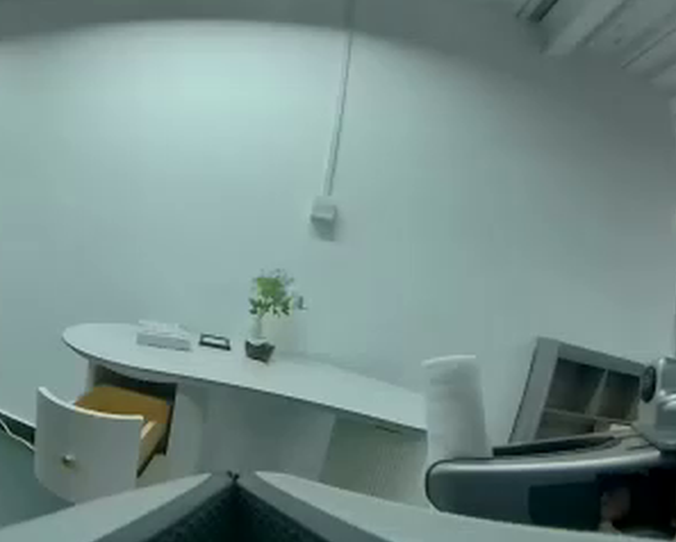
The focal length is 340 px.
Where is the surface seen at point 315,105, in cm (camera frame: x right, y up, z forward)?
(-6.9, 69.4, 141.5)

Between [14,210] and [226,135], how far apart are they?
1100 millimetres

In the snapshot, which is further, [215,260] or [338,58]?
[338,58]

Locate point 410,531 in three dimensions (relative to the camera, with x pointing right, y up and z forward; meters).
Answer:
(0.019, -0.055, 0.065)

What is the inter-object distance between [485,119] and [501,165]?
0.21 metres

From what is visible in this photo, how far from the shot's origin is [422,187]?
57.13 inches

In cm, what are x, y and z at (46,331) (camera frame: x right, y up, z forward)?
(-127.8, -25.1, 114.6)

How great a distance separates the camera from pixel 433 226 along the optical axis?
144.4cm

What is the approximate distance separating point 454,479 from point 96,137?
1.73 m

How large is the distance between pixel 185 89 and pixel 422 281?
4.228 feet

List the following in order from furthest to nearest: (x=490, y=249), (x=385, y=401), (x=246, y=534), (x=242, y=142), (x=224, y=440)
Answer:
(x=490, y=249), (x=242, y=142), (x=224, y=440), (x=385, y=401), (x=246, y=534)

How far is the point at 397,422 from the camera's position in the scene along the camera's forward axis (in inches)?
30.38

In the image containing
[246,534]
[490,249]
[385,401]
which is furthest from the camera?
[490,249]

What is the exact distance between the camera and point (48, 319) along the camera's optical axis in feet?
3.78

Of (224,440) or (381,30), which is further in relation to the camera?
(381,30)

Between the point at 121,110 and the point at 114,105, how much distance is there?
0.05 meters

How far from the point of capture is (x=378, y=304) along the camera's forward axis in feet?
4.53

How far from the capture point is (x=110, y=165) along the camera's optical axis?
1.26 meters

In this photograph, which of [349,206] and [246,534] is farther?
[349,206]

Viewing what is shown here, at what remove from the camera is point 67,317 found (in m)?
1.17

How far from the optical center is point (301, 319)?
1.33 m

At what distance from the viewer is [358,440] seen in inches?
35.72

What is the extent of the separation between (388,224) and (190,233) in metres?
0.79
